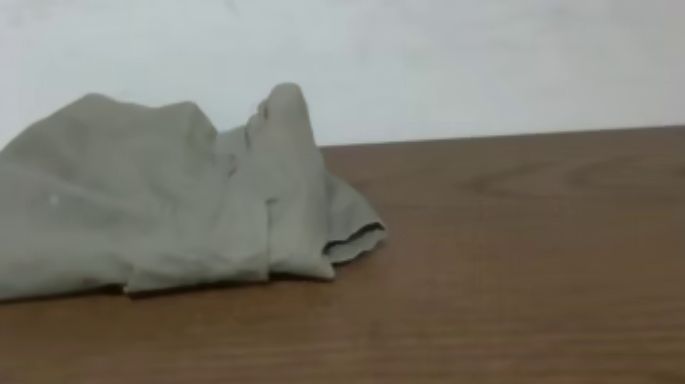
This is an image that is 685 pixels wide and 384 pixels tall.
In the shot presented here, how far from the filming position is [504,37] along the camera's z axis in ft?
1.954

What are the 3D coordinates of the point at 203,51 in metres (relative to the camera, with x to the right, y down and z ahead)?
(-0.116, -0.118, 0.581)

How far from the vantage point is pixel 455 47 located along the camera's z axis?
0.595 metres

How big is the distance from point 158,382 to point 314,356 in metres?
0.083

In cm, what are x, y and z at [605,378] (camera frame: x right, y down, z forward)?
(14.2, 10.1, 33.7)

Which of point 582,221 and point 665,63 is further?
point 665,63

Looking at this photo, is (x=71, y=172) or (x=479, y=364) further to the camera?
(x=71, y=172)

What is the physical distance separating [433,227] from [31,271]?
0.266 meters

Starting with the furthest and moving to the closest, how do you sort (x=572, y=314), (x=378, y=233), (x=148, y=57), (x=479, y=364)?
(x=148, y=57), (x=378, y=233), (x=572, y=314), (x=479, y=364)

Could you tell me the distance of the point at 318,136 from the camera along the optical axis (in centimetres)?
62.0

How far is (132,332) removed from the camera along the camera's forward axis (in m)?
0.393

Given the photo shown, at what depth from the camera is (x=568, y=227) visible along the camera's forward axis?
48.2 cm

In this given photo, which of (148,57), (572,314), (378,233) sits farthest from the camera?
(148,57)

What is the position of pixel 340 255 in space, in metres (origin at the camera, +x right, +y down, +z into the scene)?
(0.000, 0.043, 0.441)

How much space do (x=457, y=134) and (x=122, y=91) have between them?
30.3cm

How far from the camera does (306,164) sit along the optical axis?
1.504ft

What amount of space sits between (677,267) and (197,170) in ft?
1.117

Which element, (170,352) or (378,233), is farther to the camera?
(378,233)

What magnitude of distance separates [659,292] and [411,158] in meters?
0.258

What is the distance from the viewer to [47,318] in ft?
1.341

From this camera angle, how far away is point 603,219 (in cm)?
49.0

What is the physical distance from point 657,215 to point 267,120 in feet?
1.013

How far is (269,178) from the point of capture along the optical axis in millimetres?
442
